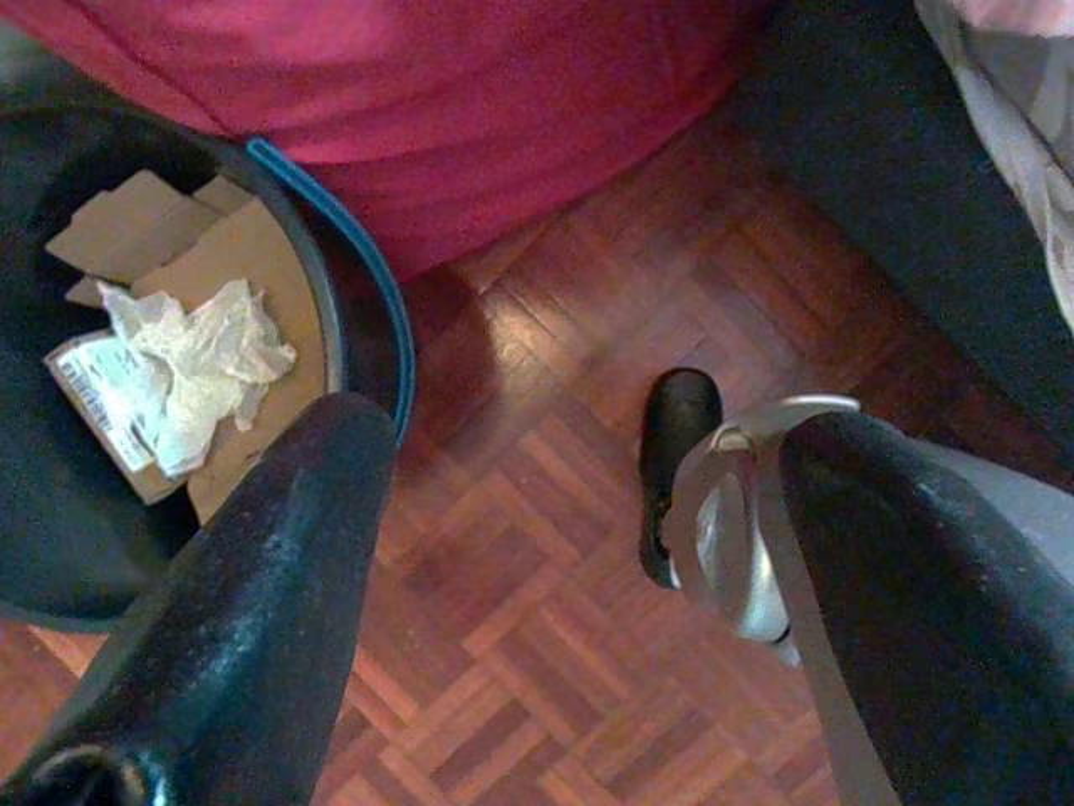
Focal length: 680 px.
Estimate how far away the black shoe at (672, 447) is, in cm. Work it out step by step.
Actual span: about 18.5 cm
Edge pixels: (641, 560), (695, 370)
Apparent span = sqrt((695 - 641)^2 + (560 - 370)^2) = 198 px
Distance from the camera = focal length * actual span / apparent span = 680 * 18.5 / 198 = 63.5 cm
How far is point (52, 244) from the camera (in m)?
0.43
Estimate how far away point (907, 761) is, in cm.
6.9
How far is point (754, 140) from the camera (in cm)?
58.8
